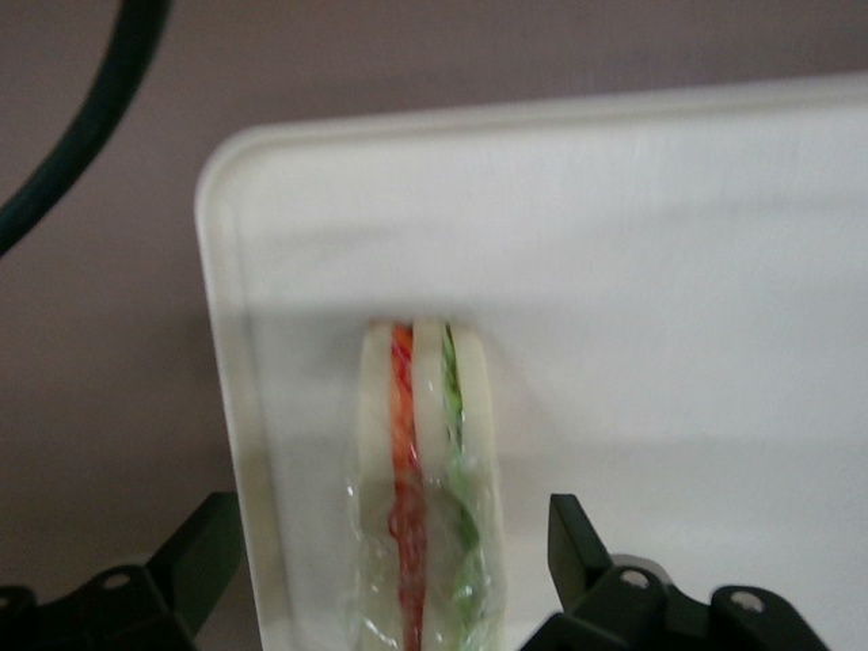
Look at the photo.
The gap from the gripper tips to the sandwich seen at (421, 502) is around 0.3 inches.
